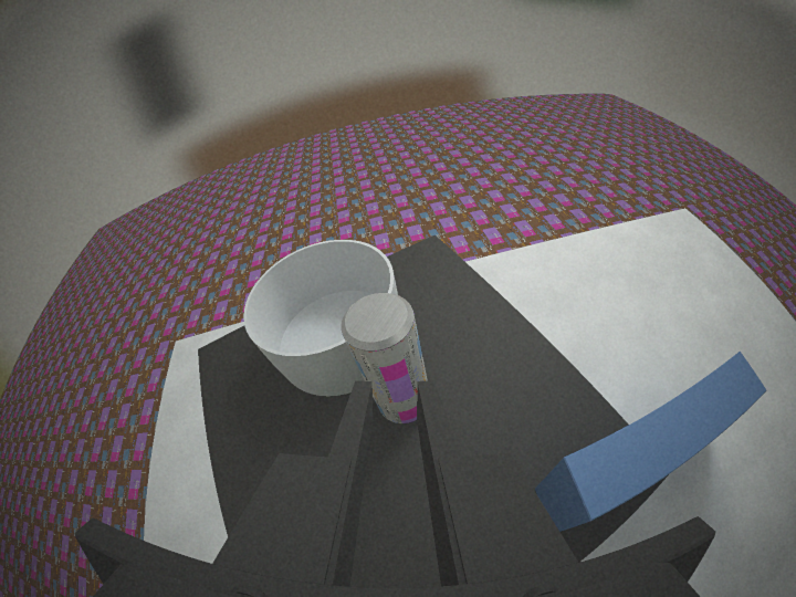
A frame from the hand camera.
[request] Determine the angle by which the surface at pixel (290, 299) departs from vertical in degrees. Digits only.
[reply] 4
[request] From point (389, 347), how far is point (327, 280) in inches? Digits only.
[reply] 9.4
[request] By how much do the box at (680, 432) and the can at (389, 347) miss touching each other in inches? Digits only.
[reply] 5.0
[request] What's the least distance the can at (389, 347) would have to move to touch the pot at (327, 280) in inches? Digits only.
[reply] 0.4
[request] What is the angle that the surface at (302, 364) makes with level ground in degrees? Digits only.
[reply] 88
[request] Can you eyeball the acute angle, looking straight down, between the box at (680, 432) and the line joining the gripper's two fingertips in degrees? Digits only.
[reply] 12
